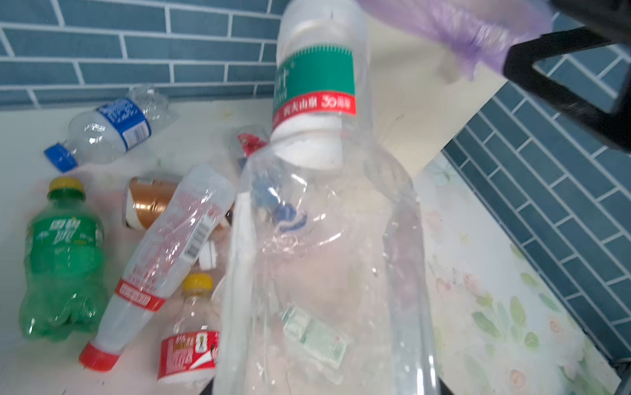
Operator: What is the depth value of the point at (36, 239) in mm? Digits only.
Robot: 277
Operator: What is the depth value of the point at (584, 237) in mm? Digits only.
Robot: 545
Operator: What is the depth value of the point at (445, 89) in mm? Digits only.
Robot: 308
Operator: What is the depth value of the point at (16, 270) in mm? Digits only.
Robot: 309
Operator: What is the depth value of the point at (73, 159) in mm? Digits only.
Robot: 367
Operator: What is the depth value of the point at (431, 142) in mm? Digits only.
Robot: 378
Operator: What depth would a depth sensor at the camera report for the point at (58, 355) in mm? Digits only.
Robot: 279
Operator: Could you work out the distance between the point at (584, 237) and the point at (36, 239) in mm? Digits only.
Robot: 828
